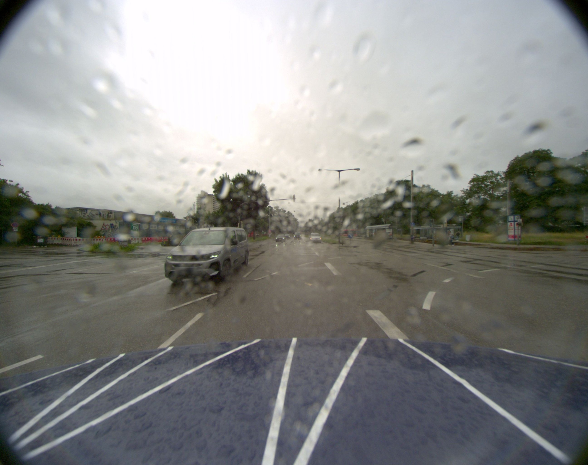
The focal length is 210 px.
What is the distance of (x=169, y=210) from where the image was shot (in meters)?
76.0

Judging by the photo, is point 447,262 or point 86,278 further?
point 447,262

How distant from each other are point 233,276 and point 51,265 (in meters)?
11.8

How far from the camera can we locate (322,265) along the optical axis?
10.2 meters

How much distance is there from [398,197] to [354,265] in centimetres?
6443

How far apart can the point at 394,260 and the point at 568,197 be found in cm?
5219

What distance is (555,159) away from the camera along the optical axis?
130ft

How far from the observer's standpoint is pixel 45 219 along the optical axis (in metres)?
28.5

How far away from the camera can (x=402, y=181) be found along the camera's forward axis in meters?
68.5

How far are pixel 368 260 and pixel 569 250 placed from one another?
2167 cm

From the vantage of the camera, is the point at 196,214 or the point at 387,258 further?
the point at 196,214

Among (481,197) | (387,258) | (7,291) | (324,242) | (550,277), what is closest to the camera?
(7,291)

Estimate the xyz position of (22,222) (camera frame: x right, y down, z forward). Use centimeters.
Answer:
(-3510, -155, 2660)

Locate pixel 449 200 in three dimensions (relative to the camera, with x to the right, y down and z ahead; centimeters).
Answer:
(4506, -999, 6040)

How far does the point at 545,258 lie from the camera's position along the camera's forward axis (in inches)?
536

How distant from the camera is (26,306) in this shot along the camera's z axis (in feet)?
17.2

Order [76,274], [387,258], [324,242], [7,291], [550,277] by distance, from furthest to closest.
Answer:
[324,242] > [387,258] > [76,274] > [550,277] > [7,291]

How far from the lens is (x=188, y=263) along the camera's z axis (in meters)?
6.00

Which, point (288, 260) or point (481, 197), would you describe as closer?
point (288, 260)

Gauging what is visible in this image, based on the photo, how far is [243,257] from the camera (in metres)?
8.98

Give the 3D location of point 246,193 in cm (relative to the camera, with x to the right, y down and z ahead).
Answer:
(-784, -661, 3338)

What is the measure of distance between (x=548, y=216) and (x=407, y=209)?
1175 inches

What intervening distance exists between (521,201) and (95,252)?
230 feet
